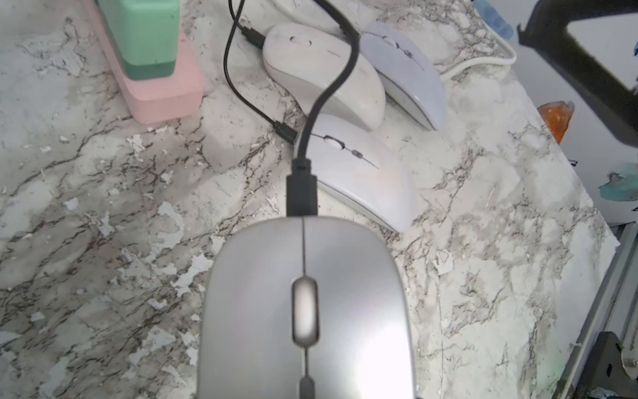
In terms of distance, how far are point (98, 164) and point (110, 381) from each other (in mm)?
110

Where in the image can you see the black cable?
(331, 89)

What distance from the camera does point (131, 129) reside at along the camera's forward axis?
0.622ft

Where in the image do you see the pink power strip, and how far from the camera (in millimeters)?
(159, 85), 179 millimeters

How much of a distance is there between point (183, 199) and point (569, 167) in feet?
1.615

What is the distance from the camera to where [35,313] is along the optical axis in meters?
0.138

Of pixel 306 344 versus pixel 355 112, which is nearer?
pixel 306 344

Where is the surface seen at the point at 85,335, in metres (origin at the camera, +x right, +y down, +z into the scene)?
(-0.116, 0.063, 0.145)

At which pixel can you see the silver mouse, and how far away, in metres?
(306,336), 0.071 metres

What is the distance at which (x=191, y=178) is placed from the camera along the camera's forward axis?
19.7 cm

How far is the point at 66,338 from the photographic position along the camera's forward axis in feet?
0.462

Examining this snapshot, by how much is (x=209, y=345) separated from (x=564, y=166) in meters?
0.514

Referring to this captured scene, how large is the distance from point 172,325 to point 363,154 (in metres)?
0.165

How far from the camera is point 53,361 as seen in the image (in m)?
0.135

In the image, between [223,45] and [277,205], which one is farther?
[223,45]

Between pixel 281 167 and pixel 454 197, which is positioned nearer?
pixel 281 167

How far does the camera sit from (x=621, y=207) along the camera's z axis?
0.490m

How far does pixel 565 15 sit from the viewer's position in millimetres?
132

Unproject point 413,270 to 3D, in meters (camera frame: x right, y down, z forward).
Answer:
(0.077, 0.055, 0.261)

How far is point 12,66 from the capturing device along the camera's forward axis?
17.0 cm
